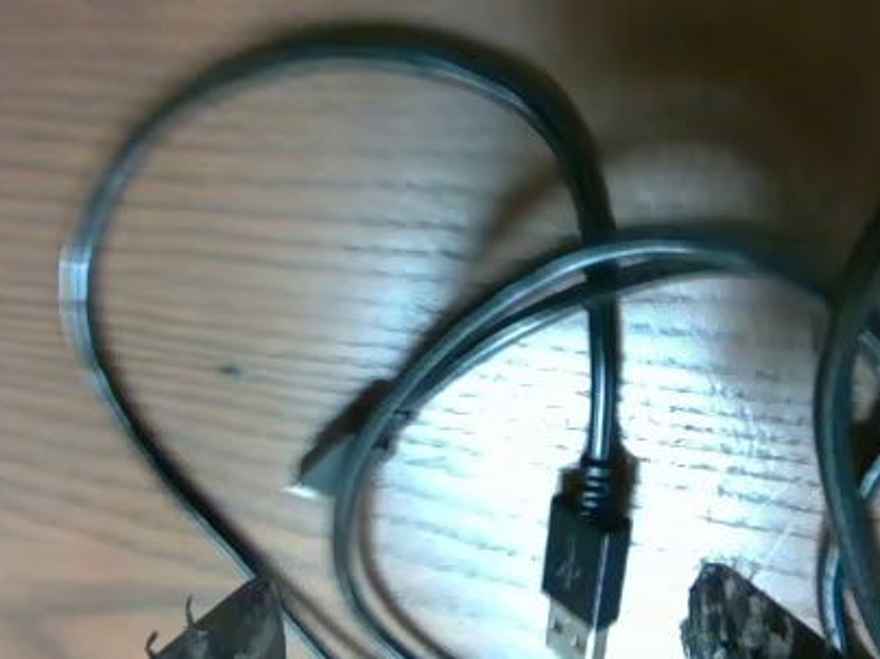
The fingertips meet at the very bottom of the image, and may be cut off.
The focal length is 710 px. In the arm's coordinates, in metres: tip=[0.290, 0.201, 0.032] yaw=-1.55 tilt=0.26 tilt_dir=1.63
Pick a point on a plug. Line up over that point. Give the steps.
Plug: at (590, 533)
Going straight down, the gripper lands at: (532, 476)
Gap right in the picture ≈ 0.012 m
Gap up in the picture ≈ -0.006 m
Picture right, in the arm's axes = (cos(yaw), sin(yaw)) = (cos(-1.55), sin(-1.55)) = (0.021, -1.000)
Picture up, in the arm's axes = (-sin(yaw), cos(yaw)) = (1.000, 0.021)
Move = gap right × picture right + gap up × picture up = 0.012 × (0.021, -1.000) + (-0.006) × (1.000, 0.021) = (-0.006, -0.012) m
New position = tip + move = (0.290, 0.201) + (-0.006, -0.012) = (0.284, 0.189) m
Distance to move = √((-0.006)² + (-0.012)²) = 0.013 m
Lined up already (within 0.02 m)? 0.013 < 0.02, so yes
